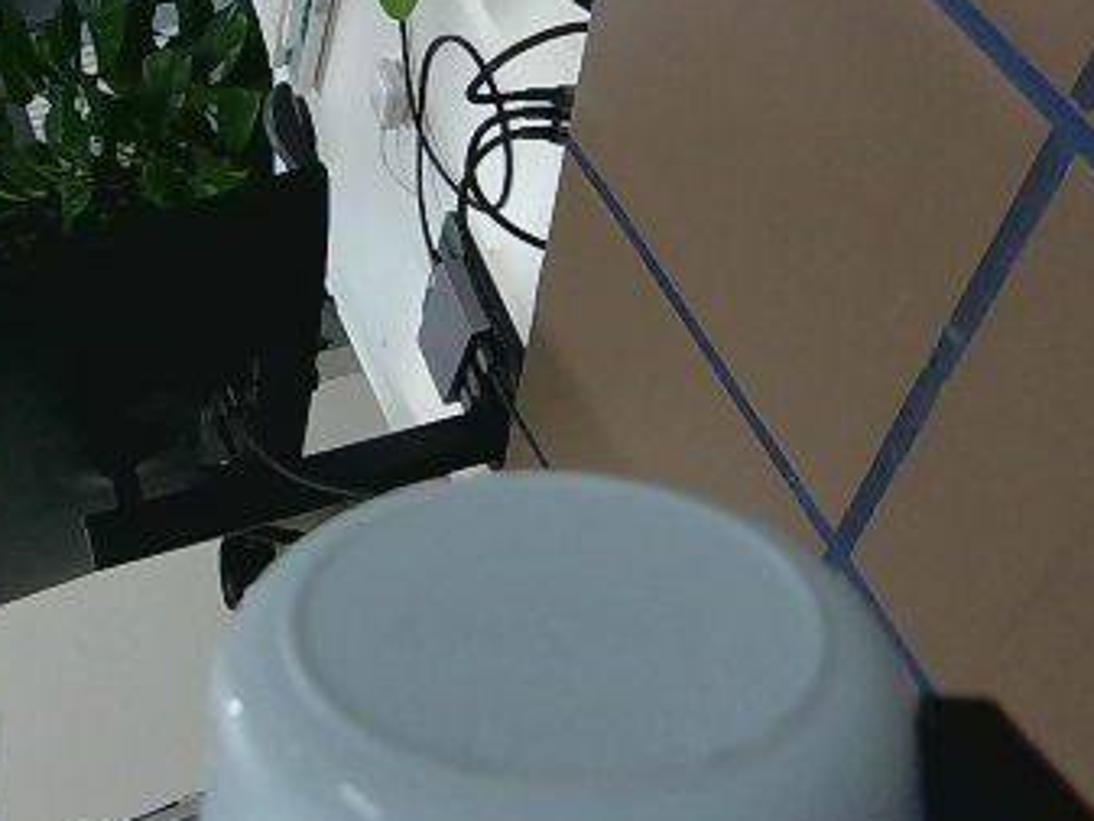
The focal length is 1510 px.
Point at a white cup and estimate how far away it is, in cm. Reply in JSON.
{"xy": [550, 718], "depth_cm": 12.0}
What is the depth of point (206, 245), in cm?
95.0
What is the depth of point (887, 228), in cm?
50.9
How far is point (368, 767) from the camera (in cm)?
11.7
